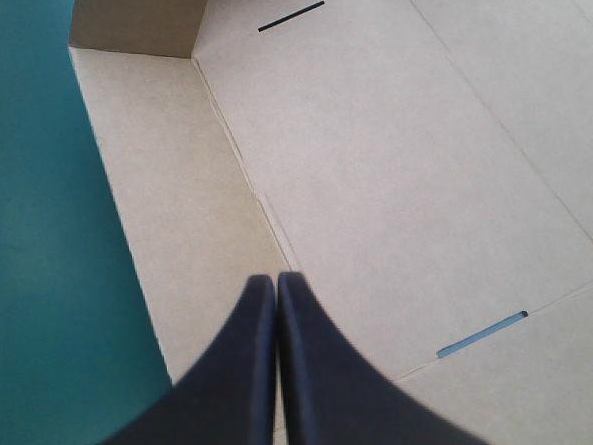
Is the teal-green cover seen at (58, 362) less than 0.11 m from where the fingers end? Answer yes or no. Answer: no
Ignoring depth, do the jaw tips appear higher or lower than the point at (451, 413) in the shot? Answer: higher
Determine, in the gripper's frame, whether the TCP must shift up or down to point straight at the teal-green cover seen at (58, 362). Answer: down
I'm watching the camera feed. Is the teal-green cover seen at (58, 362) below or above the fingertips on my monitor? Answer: below
